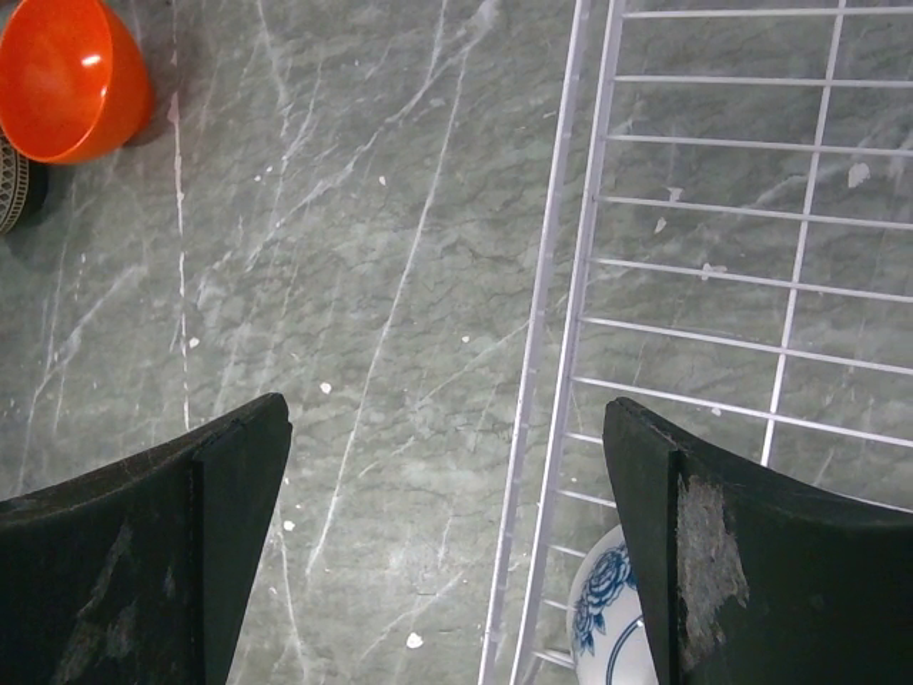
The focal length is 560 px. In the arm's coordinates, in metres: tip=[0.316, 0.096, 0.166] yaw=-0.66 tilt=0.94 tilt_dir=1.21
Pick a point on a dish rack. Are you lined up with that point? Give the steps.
Dish rack: pixel (793, 348)
Where the gripper would land if lowered straight down: (572, 371)
Error right in the picture ≈ 0.103 m
Error up in the picture ≈ 0.014 m
Picture right, in the arm's axes = (cos(yaw), sin(yaw)) = (cos(-0.66), sin(-0.66)) = (0.790, -0.613)
Picture up, in the arm's axes = (-sin(yaw), cos(yaw)) = (0.613, 0.790)
Move = error right * picture right + error up * picture up = 0.103 * (0.790, -0.613) + 0.014 * (0.613, 0.790) = (0.090, -0.052) m
Target = tip + move = (0.316, 0.096) + (0.090, -0.052) = (0.406, 0.044) m
Distance to move = sqrt(0.090^2 + (-0.052)^2) = 0.104 m
Lined up (within 0.02 m)? 0.104 >= 0.02, so no
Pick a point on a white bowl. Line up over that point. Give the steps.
White bowl: pixel (607, 635)
Where the gripper would land if lowered straight down: (572, 371)
Error right in the picture ≈ 0.030 m
Error up in the picture ≈ -0.093 m
Picture right, in the arm's axes = (cos(yaw), sin(yaw)) = (cos(-0.66), sin(-0.66)) = (0.790, -0.613)
Picture up, in the arm's axes = (-sin(yaw), cos(yaw)) = (0.613, 0.790)
Move = error right * picture right + error up * picture up = 0.030 * (0.790, -0.613) + (-0.093) * (0.613, 0.790) = (-0.033, -0.092) m
Target = tip + move = (0.316, 0.096) + (-0.033, -0.092) = (0.283, 0.004) m
Distance to move = sqrt((-0.033)^2 + (-0.092)^2) = 0.098 m
Lined up before the move (within 0.02 m)? 0.098 >= 0.02, so no
